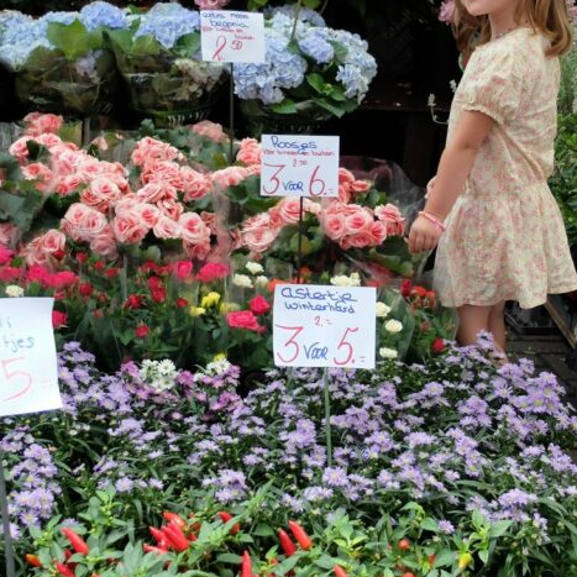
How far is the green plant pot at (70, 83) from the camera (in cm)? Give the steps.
Edges: (14, 83), (111, 83)
True size ≈ 32.7 cm
Size in the image = 111 - 14 = 97 px
Focal length ≈ 1050 px
Distance from the camera = focal length * true size / size in the image = 1050 * 32.7 / 97 = 354.0 cm
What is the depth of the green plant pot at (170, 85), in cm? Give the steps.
Edges: (120, 74), (222, 74)
True size ≈ 34.7 cm
Size in the image = 222 - 120 = 102 px
Distance from the camera = focal length * true size / size in the image = 1050 * 34.7 / 102 = 357.2 cm
